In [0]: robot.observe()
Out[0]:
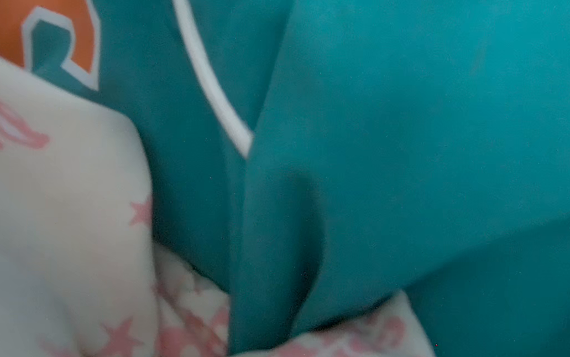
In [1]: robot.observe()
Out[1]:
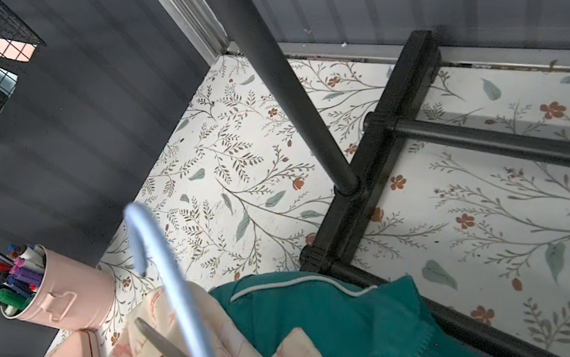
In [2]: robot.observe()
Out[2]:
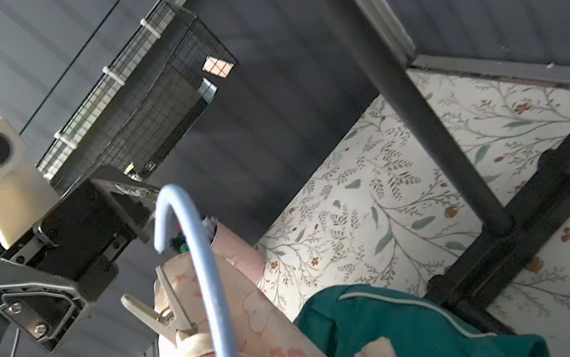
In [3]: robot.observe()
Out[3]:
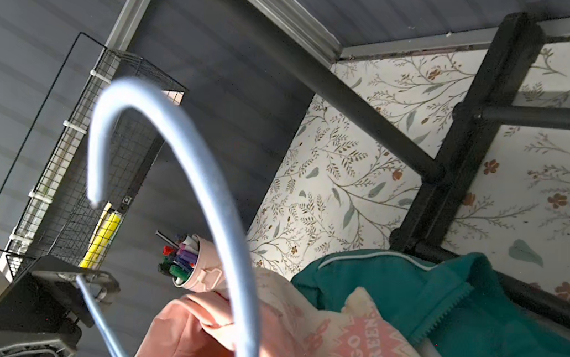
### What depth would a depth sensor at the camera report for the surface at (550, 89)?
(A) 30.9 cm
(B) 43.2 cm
(B) 43.2 cm

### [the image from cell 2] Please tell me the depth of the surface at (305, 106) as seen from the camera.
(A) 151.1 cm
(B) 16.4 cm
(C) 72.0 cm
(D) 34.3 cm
(C) 72.0 cm

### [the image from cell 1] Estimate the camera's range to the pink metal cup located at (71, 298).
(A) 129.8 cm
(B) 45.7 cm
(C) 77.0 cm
(B) 45.7 cm

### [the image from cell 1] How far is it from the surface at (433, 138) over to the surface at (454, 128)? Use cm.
1.9 cm

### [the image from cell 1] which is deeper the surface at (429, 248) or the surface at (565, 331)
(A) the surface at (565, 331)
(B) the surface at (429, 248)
(B) the surface at (429, 248)

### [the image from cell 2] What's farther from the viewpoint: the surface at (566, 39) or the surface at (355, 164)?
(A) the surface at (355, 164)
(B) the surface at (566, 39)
(A) the surface at (355, 164)

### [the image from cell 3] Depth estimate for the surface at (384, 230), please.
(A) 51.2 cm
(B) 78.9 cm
(A) 51.2 cm

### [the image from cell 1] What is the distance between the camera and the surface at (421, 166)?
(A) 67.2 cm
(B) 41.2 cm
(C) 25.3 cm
(B) 41.2 cm

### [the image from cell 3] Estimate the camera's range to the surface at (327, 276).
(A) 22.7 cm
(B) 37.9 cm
(B) 37.9 cm

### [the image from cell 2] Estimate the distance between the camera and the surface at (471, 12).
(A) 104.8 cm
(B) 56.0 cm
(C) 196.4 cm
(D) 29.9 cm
(B) 56.0 cm

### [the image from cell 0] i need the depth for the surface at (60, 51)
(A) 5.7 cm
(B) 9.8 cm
(B) 9.8 cm

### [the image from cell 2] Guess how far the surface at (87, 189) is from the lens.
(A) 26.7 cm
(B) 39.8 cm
(A) 26.7 cm

